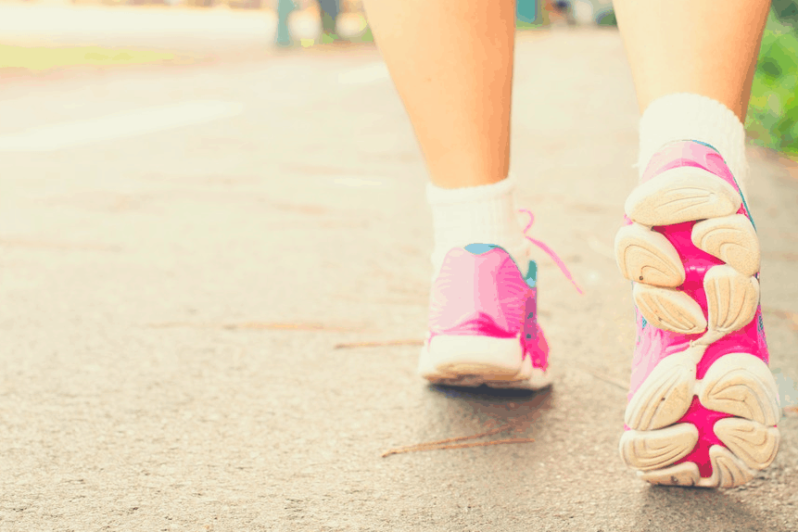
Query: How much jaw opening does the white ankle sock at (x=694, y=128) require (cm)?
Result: 7.5 cm
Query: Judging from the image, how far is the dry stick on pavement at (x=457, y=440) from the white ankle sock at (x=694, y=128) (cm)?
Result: 28.2 cm
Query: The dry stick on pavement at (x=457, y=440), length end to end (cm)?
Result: 10.8 cm
